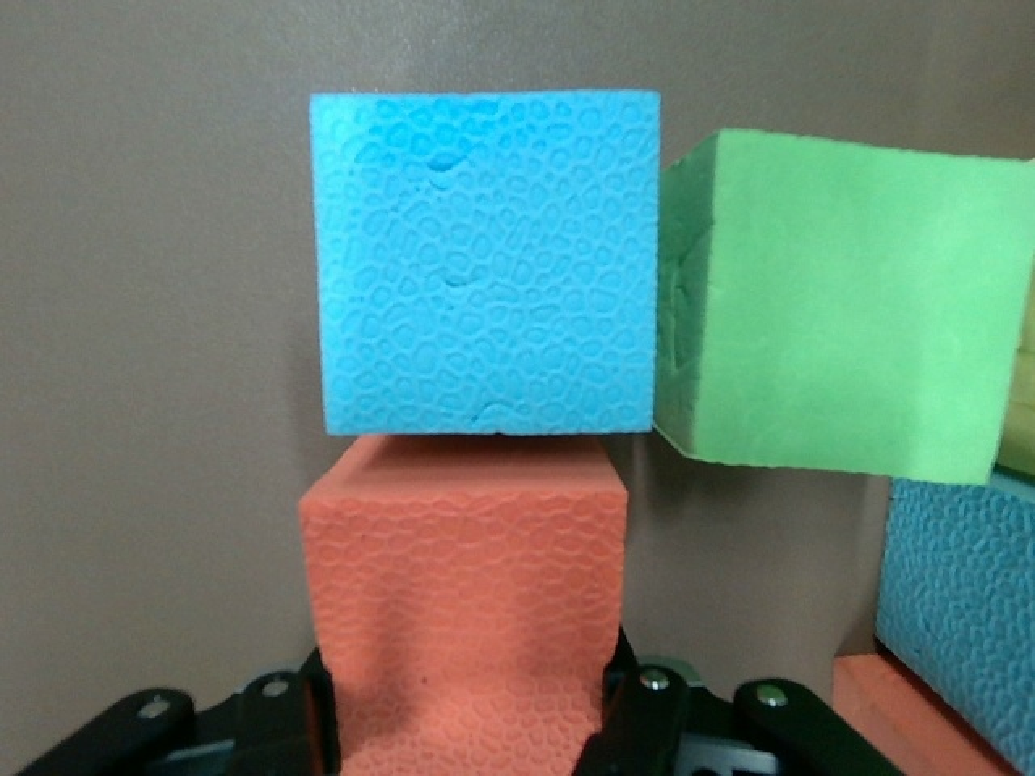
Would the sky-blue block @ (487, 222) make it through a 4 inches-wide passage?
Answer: yes
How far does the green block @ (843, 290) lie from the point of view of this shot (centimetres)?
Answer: 11.2 centimetres
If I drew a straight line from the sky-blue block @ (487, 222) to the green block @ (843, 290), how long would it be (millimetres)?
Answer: 65 millimetres
